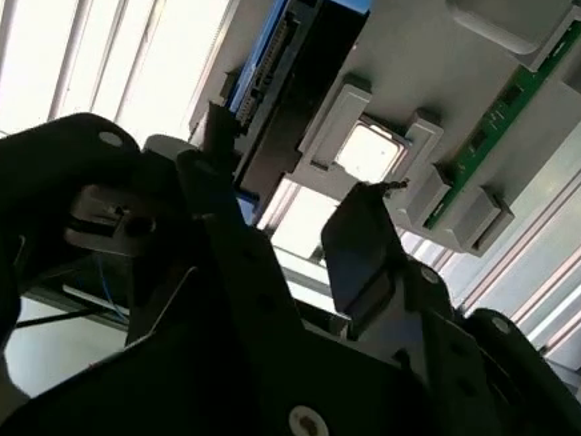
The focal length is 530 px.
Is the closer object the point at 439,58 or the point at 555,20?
the point at 555,20

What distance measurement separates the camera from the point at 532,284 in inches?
15.31

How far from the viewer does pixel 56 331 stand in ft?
4.43

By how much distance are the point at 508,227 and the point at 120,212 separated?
0.32 metres

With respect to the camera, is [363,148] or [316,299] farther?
[316,299]

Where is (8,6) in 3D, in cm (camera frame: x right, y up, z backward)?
(-16.2, 12.2, -28.8)

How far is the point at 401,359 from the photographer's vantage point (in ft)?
0.32

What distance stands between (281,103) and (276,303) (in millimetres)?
90

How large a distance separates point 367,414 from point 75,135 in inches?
2.84

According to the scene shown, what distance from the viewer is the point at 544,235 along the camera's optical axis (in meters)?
0.36

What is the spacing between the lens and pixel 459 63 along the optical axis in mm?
299

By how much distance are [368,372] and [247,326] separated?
0.02 meters

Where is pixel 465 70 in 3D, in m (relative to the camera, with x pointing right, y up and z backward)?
(0.097, 0.083, -0.300)

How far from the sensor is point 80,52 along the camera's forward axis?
11.92 inches

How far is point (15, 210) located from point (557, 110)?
0.31 metres

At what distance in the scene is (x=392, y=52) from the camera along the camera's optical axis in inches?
11.63

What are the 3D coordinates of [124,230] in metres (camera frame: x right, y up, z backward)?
(-0.032, -0.002, -0.100)

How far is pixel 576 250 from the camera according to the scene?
0.37m

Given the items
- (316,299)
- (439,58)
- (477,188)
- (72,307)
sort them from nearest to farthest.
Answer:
(439,58)
(477,188)
(316,299)
(72,307)

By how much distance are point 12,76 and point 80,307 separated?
1.07 m

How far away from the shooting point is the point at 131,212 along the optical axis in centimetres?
9.9

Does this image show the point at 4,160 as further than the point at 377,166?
No

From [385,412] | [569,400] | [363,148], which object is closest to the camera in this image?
[385,412]
